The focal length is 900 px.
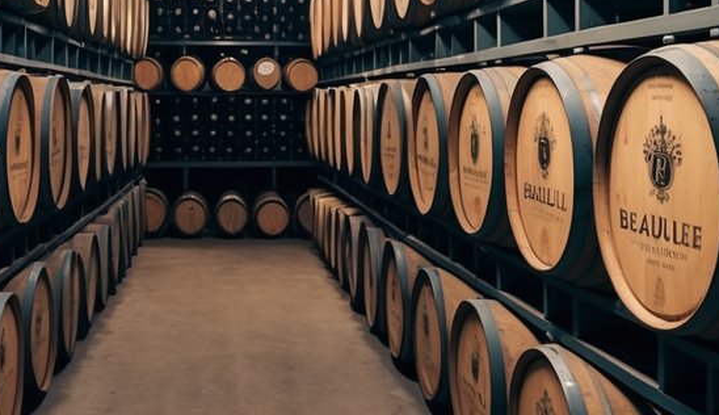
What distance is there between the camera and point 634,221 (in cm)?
252

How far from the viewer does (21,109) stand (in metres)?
3.96

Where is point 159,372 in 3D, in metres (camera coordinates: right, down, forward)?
(-1.19, 0.97, 5.29)

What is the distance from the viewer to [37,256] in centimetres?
480

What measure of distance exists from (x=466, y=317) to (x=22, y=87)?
7.26ft

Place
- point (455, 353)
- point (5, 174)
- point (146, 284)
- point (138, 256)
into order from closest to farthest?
point (5, 174), point (455, 353), point (146, 284), point (138, 256)

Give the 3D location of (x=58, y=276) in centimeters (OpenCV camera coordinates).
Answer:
(-169, 39, 490)

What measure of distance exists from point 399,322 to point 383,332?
64 centimetres

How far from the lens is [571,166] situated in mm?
2822

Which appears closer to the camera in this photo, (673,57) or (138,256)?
(673,57)

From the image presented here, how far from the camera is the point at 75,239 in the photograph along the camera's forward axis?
18.9 ft

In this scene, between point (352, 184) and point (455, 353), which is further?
point (352, 184)

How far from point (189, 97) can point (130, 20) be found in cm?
258

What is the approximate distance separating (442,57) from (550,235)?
80.3 inches

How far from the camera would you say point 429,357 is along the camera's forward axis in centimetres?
471

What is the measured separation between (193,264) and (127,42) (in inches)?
90.7

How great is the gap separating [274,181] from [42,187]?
23.3ft

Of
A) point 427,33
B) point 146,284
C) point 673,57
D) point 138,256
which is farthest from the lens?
point 138,256

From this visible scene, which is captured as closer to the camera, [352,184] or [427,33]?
[427,33]

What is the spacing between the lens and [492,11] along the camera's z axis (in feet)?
13.1

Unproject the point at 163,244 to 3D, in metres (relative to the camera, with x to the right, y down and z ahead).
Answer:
(-2.26, 0.43, 10.13)

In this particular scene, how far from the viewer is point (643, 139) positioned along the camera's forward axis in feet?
8.08

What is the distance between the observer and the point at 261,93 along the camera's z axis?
1104 cm
